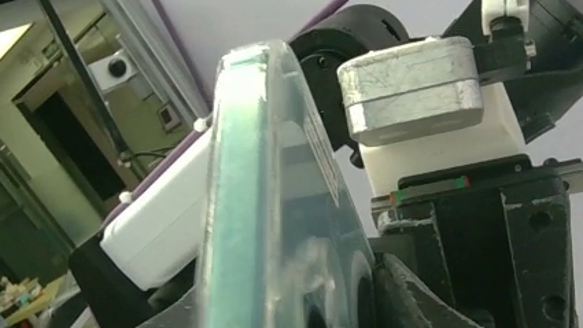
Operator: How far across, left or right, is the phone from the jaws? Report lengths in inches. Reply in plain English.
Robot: 0.1 inches to the left to line up with the phone.
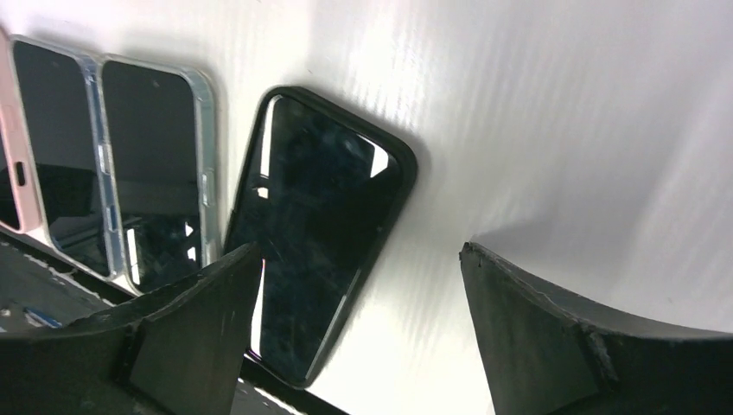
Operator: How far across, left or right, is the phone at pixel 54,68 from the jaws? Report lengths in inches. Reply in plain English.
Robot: 6.8 inches to the left to line up with the phone at pixel 54,68.
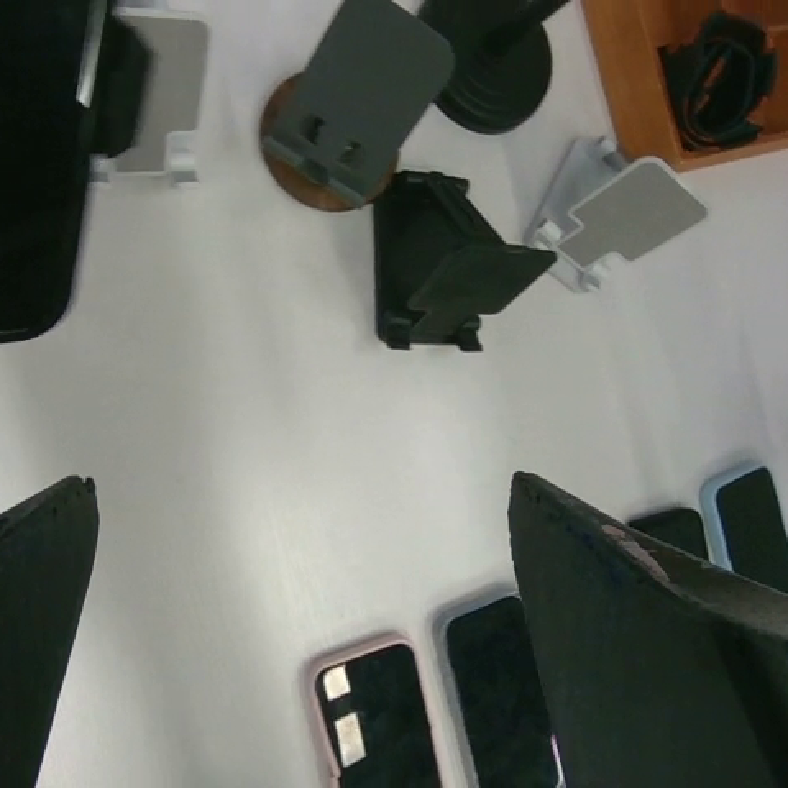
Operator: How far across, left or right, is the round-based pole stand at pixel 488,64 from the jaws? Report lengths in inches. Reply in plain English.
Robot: 5.2 inches to the right to line up with the round-based pole stand at pixel 488,64.
